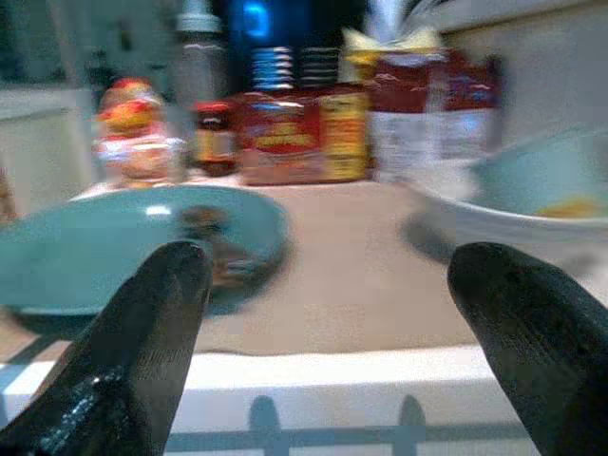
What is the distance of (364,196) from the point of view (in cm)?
48.3

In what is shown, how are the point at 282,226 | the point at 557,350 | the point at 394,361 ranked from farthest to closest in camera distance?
the point at 282,226 > the point at 394,361 > the point at 557,350

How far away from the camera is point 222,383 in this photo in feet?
0.69

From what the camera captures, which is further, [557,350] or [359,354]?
[359,354]

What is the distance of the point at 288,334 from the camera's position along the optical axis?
0.24m

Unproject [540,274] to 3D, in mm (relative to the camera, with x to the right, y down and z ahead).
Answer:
(46, 10, 74)

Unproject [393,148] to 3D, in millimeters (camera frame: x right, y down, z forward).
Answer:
(122, -101, 512)

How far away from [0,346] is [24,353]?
0.02 meters

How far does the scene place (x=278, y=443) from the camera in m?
0.24

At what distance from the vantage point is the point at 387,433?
0.738 feet

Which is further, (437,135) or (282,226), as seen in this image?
(437,135)

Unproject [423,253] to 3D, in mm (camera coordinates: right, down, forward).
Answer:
(106, 26, 334)

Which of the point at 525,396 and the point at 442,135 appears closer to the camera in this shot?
the point at 525,396

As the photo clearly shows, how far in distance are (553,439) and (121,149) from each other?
1.802 feet

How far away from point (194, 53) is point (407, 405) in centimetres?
57.2

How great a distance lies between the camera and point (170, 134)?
528mm

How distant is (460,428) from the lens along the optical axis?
0.22 metres

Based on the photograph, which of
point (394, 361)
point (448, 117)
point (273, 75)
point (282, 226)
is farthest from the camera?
point (273, 75)

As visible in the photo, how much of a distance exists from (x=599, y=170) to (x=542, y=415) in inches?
9.76

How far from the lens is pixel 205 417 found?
0.22m

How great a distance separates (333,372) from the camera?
0.21m

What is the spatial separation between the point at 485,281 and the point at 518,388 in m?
0.02

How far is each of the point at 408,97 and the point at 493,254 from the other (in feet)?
1.47
